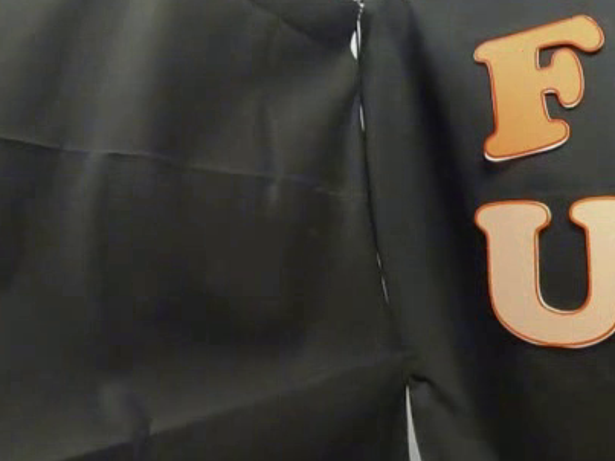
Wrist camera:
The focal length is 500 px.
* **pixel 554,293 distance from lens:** 33 in
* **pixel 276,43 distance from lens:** 38 in
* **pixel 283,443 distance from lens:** 29 in
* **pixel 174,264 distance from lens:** 28 in
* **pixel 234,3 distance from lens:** 34 in
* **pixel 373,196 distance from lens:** 44 in
